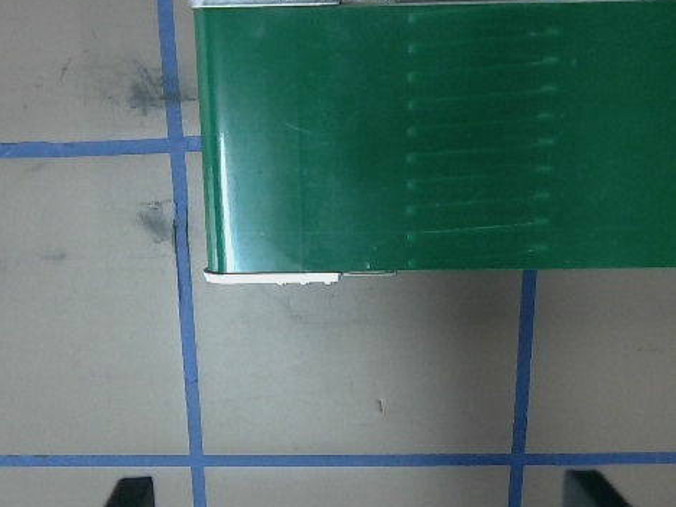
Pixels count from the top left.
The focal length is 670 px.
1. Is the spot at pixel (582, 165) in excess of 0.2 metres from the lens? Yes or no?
yes
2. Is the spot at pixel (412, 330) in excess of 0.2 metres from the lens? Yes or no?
yes
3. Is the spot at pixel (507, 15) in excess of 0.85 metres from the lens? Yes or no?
no
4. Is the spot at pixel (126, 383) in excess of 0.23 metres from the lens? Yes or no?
yes
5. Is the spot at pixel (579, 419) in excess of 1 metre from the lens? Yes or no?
no
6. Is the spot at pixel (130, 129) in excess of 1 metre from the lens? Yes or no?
no
